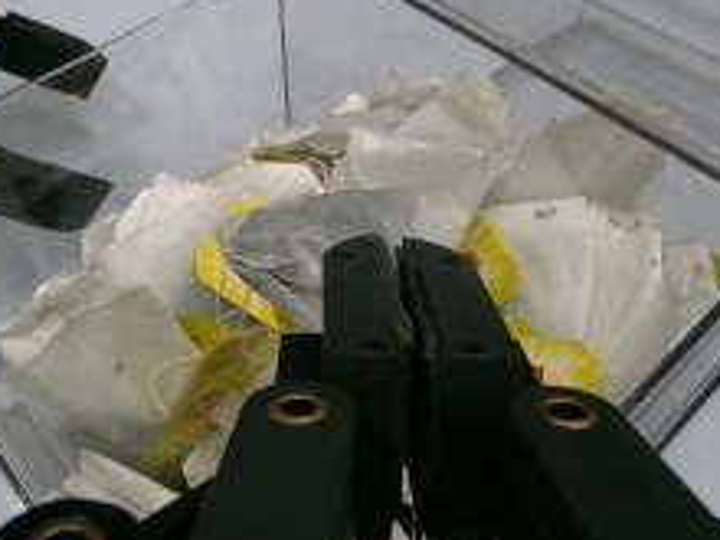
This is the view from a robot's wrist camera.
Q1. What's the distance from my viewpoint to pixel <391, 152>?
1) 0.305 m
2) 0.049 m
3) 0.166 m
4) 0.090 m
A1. 3)

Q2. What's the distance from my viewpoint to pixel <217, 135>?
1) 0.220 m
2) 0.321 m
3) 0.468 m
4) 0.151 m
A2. 1)

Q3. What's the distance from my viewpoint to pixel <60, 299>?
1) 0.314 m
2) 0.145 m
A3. 2)

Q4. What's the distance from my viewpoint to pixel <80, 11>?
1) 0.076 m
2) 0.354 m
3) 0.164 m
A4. 2)

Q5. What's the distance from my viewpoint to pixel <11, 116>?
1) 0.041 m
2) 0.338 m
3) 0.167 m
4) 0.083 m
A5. 3)

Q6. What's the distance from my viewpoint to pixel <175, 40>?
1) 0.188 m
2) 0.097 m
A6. 1)

